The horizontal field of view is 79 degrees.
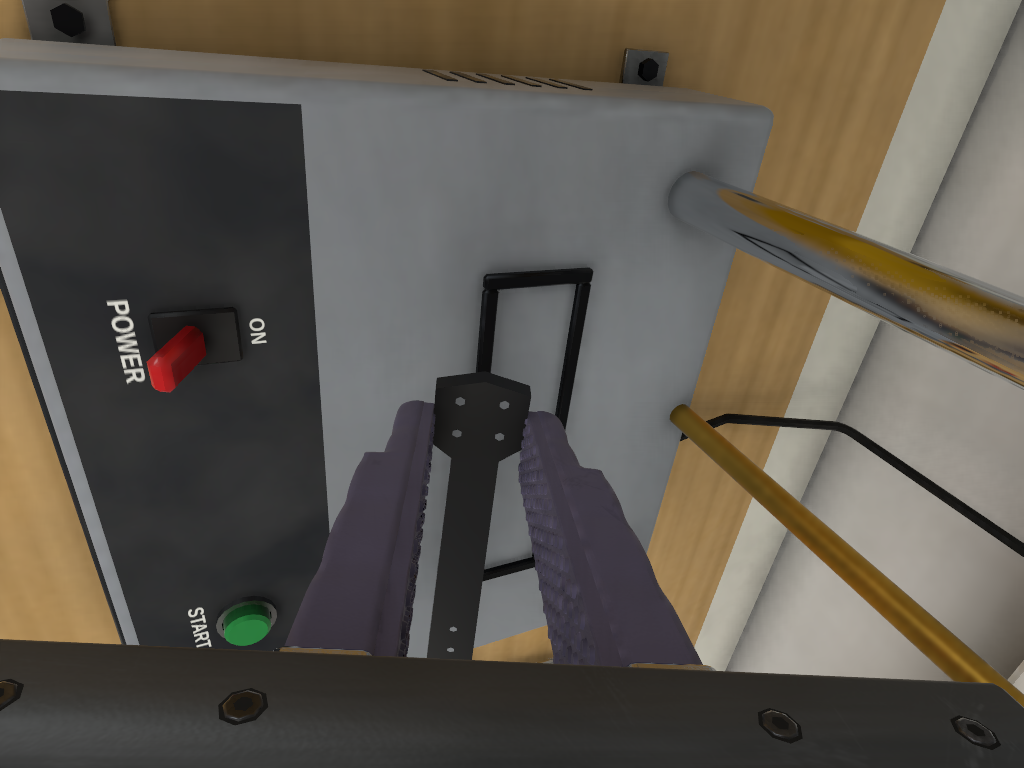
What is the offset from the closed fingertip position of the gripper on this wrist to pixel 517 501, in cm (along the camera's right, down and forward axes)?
(1.4, 4.0, 10.6)

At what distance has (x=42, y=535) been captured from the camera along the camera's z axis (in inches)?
11.60

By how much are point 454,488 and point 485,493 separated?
0.036ft

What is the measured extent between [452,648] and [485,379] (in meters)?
0.14

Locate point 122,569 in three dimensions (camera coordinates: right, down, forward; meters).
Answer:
(-0.151, 0.072, 0.241)

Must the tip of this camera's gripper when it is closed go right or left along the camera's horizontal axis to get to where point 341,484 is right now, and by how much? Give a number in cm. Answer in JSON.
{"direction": "left", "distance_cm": 6.1}

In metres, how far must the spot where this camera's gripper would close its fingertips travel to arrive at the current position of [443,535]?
0.05

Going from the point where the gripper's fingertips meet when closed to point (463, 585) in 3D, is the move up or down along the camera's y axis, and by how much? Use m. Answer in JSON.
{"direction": "down", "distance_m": 0.061}

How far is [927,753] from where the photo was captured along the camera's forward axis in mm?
69

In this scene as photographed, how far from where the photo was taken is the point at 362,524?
12.2 centimetres

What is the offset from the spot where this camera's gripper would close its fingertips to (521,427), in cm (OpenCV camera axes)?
(1.5, -0.5, -0.4)

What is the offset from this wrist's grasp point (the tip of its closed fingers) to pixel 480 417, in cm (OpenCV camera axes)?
(0.1, -0.8, -0.7)

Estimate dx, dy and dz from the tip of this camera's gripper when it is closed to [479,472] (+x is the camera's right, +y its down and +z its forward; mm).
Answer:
(0, 12, 7)

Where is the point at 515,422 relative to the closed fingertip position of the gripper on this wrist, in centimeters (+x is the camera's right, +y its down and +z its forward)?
(1.3, -0.6, -0.5)

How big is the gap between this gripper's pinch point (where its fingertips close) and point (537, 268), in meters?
0.08

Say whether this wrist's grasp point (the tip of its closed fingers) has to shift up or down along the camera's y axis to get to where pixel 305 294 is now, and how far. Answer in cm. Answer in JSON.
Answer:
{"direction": "up", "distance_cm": 5.0}

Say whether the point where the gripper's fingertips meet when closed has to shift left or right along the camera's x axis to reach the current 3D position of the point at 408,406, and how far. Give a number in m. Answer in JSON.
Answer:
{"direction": "left", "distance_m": 0.021}

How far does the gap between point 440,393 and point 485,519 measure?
5.8cm

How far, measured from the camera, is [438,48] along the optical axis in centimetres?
25.7

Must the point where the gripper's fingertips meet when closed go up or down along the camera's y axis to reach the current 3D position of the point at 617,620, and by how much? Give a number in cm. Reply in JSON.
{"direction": "down", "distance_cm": 2.0}
